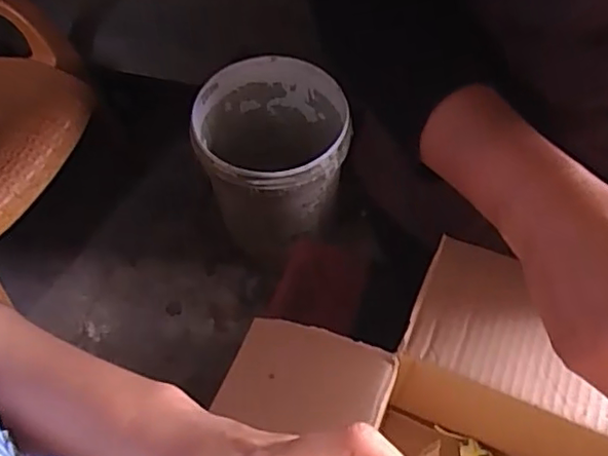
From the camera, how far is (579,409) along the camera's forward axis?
44.0 cm

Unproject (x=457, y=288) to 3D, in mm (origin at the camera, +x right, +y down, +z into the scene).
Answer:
(124, 48, 499)

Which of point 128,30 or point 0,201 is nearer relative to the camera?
point 0,201

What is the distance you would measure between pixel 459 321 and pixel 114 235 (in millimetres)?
1080

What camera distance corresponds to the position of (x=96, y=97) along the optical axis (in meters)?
1.32

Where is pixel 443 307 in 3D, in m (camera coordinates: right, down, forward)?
(0.109, 0.062, 0.487)

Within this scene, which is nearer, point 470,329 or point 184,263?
point 470,329

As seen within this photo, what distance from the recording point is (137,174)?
1.36 metres

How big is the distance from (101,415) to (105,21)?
129.3cm

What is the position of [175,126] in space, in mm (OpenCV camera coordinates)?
(-277, -218, 1334)

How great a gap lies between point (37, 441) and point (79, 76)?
3.758ft

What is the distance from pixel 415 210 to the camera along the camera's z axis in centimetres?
66.9

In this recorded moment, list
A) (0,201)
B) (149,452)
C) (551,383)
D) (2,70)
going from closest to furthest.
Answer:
(149,452) < (551,383) < (0,201) < (2,70)

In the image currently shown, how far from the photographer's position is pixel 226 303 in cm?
140.5

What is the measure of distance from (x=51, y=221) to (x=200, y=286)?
367mm

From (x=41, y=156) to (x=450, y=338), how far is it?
3.264ft

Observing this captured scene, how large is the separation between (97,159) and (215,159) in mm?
370

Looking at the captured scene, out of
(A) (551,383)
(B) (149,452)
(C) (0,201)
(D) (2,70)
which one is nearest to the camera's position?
(B) (149,452)

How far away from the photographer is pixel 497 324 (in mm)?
481

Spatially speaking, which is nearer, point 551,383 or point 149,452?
point 149,452

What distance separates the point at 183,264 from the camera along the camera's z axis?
4.628ft

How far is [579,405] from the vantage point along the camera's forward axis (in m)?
0.44

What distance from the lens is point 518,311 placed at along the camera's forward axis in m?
0.49
